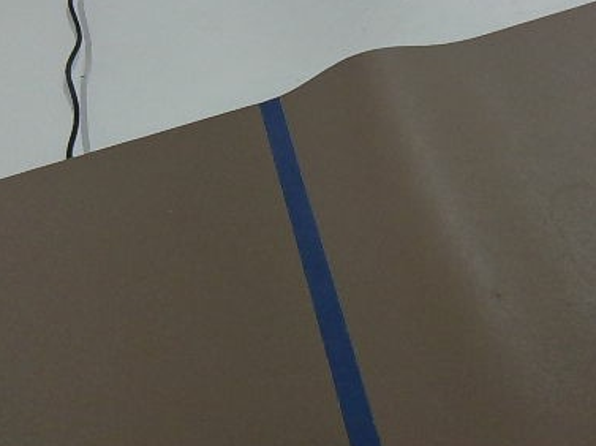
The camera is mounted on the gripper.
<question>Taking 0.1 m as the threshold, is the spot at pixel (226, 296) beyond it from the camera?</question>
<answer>Yes.</answer>
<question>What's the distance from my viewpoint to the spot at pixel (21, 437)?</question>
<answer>The camera is 0.281 m from the spot at pixel (21, 437).</answer>
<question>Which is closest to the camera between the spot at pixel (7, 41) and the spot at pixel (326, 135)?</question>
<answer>That would be the spot at pixel (326, 135).</answer>
